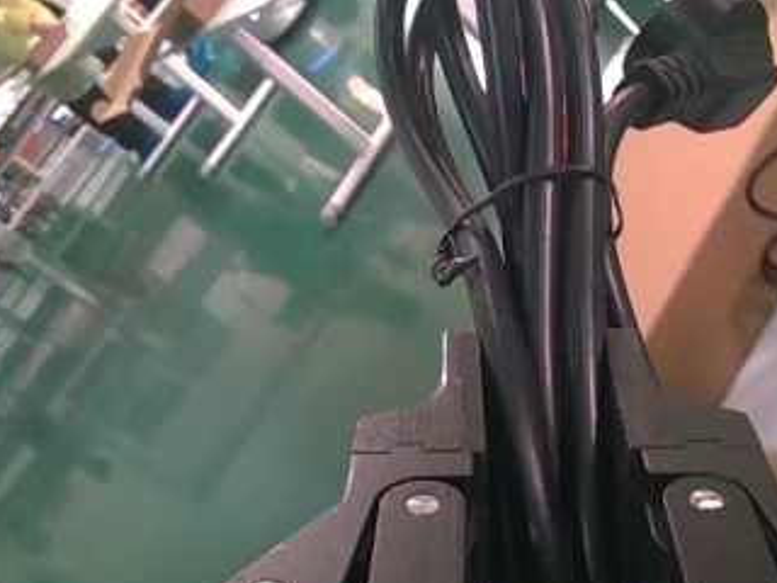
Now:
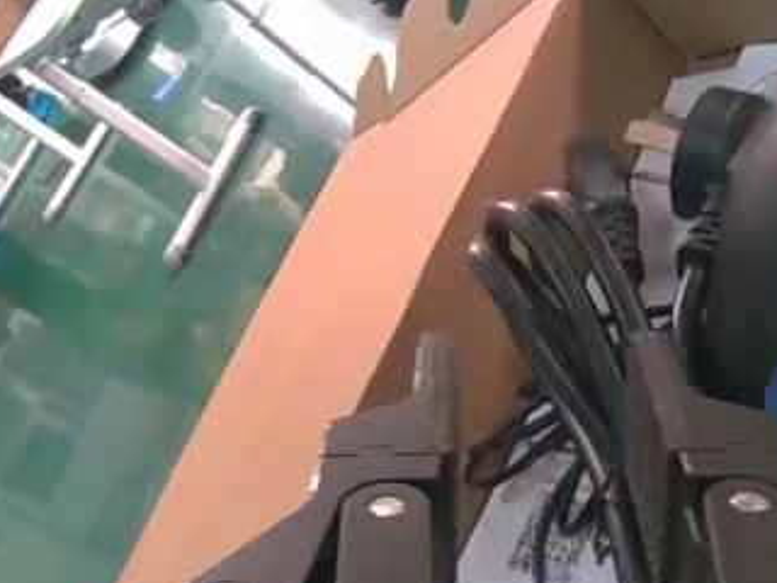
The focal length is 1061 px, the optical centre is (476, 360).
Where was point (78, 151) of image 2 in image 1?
[238, 113]
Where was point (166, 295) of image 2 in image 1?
[316, 252]
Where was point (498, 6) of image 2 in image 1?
out of view
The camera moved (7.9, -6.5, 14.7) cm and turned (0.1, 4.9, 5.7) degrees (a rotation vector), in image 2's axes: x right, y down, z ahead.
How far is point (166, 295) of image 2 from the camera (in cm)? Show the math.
In image 1: (316, 252)
Lens distortion: small
Without the rotation = (316, 252) rotated by (-0.1, -4.9, -5.7) degrees = (212, 273)
Shift in x = 212 - 166 = 46 px
Pixels from centre = 212 - 476 = -264 px
Depth = (focal length * move right - pixels from centre * move ahead) / shift = (1061 * 7.9 - (-264) * 14.7) / 46 = (8381.9 - (-3880.8)) / 46 = 12262.7 / 46 = 266.6 cm
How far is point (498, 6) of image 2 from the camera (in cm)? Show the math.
In image 1: out of view, so can't triangulate
Depth by eye: about 34.8 cm
